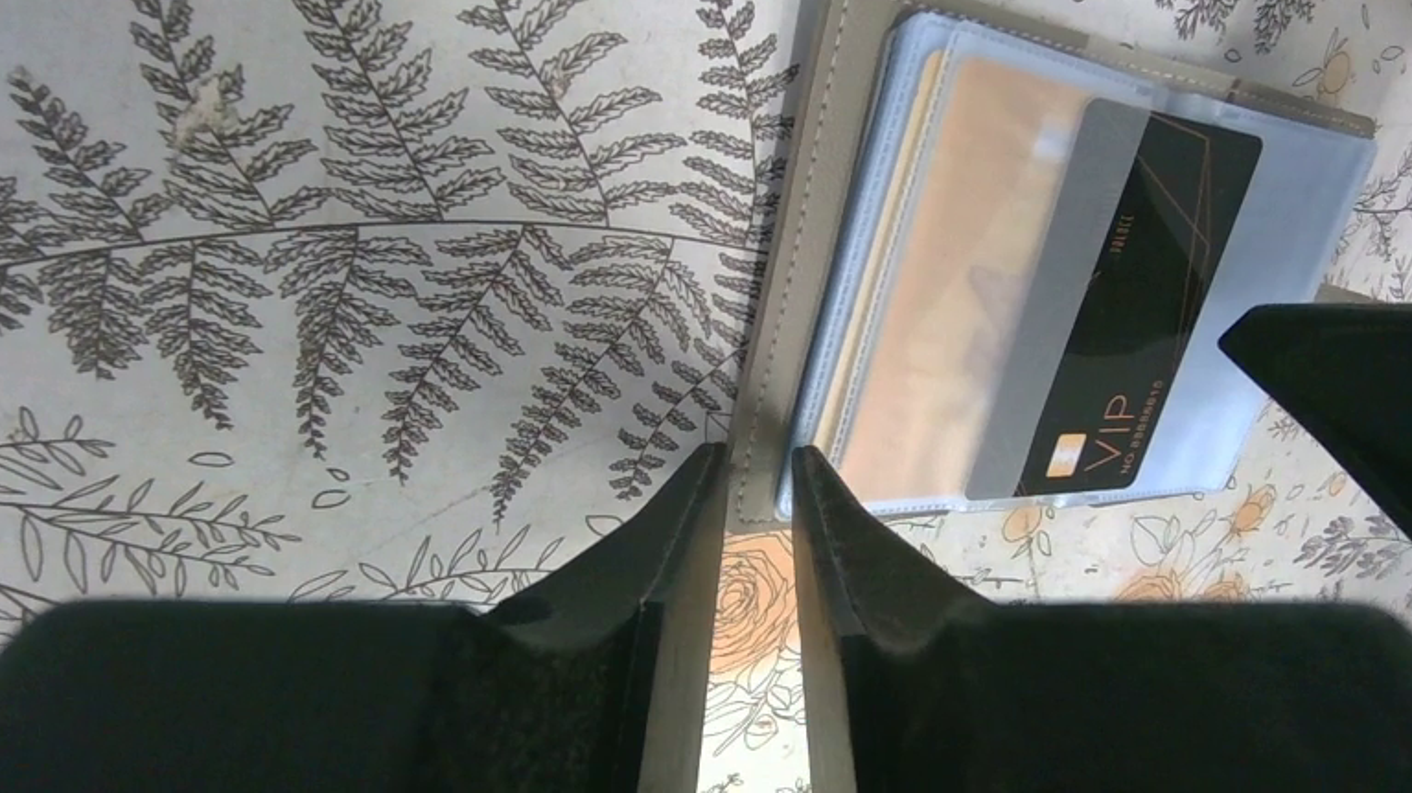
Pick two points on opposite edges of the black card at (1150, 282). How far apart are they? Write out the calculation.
True size ≈ 8.3 cm
Endpoints: (1074, 488), (1207, 129)
Apparent size = √((1207 - 1074)² + (488 - 129)²) = 383 px
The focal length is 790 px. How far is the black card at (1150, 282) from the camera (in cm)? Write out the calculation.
Depth = focal length · true size / apparent size = 790 · 8.3 / 383 = 17.1 cm
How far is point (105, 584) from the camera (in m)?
0.112
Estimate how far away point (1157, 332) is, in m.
0.176
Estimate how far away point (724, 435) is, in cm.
15.0
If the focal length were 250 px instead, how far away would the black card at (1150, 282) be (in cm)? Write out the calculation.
Depth = focal length · true size / apparent size = 250 · 8.3 / 383 = 5.4 cm
